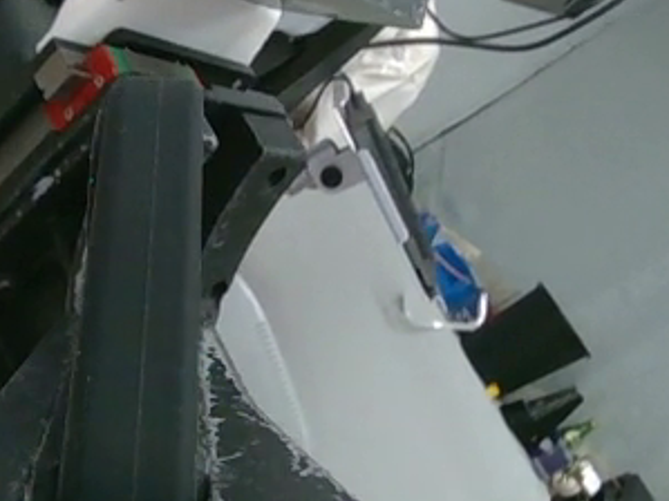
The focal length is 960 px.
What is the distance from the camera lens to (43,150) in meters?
0.186

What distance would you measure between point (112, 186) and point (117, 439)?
32 millimetres

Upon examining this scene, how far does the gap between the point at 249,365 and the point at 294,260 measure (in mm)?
1539

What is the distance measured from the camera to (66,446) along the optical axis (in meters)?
0.085

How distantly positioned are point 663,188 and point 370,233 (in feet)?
2.828

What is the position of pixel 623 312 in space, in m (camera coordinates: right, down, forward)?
(0.793, 0.167, 2.868)

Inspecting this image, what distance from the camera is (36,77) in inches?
7.19

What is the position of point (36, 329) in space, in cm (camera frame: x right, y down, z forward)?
(-6.5, 1.7, 20.4)

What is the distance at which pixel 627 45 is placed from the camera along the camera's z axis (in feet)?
10.506

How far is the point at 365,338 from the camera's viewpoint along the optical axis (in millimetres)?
2734

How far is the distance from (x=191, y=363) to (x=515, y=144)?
3218 millimetres

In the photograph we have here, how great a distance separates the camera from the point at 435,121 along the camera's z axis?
3.390 meters

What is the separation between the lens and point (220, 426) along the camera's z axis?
99 mm

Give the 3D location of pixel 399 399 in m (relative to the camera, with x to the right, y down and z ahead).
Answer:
(0.158, 0.391, 2.642)

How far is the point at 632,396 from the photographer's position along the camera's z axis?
108.74 inches

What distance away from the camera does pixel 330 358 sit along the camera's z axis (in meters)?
2.722
